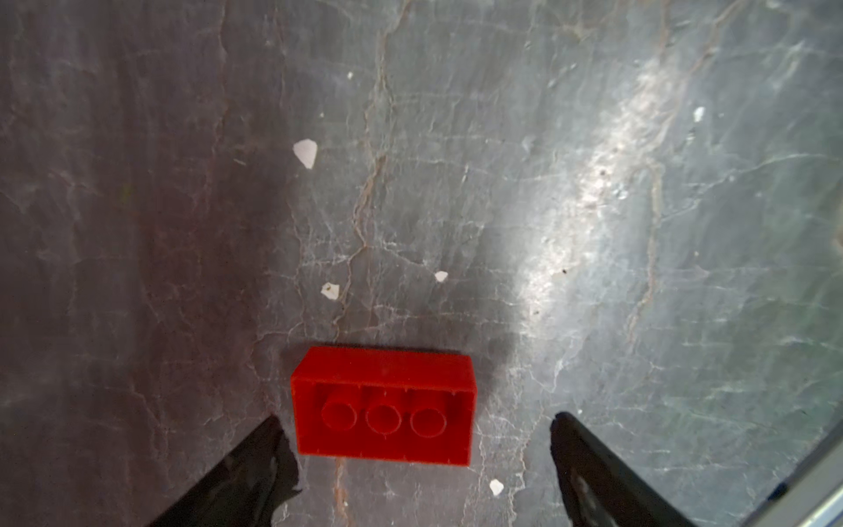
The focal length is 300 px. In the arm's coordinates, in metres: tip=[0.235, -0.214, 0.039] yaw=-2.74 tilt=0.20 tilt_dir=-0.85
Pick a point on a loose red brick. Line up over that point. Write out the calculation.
Loose red brick: pixel (383, 368)
Where the gripper would land: (420, 406)
Gap right in the image ≈ -0.014 m
Gap up in the image ≈ 0.009 m
Image right, in the arm's axes = (cos(yaw), sin(yaw)) = (cos(-2.74), sin(-2.74)) = (-0.920, -0.391)
Image up, in the arm's axes = (-sin(yaw), cos(yaw)) = (0.391, -0.920)
Move = gap right * image right + gap up * image up = -0.014 * (-0.920, -0.391) + 0.009 * (0.391, -0.920) = (0.016, -0.003) m
New position = tip + move = (0.235, -0.214) + (0.016, -0.003) = (0.251, -0.217) m
Length of the move = sqrt(0.016^2 + (-0.003)^2) = 0.016 m
Lined up already (within 0.02 m)? 0.016 < 0.02, so yes
